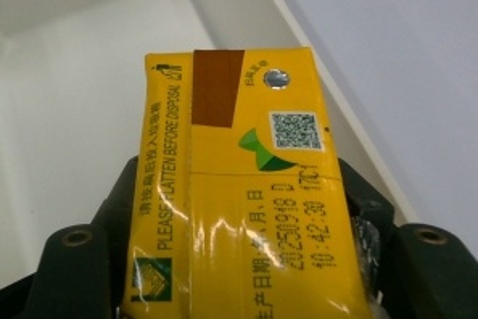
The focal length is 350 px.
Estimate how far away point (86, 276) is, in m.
0.060
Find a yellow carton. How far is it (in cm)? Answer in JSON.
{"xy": [243, 276], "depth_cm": 6.7}
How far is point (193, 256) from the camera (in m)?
0.068
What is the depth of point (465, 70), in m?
0.252
